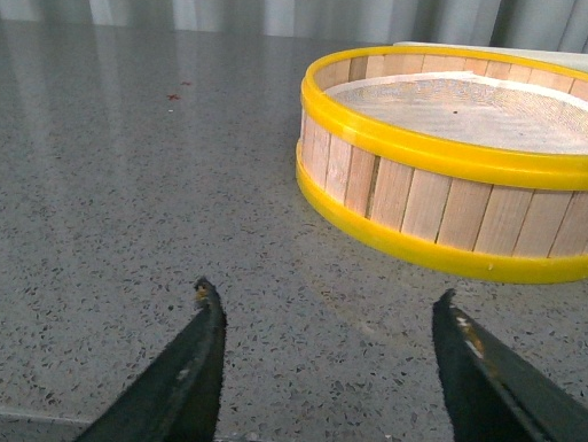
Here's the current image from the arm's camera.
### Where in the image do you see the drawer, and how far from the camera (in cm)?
drawer not found

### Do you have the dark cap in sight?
no

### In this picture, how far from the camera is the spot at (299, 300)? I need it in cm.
20.7 cm

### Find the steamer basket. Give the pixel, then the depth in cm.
(468, 212), 21.1 cm

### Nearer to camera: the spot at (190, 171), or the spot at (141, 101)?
the spot at (190, 171)

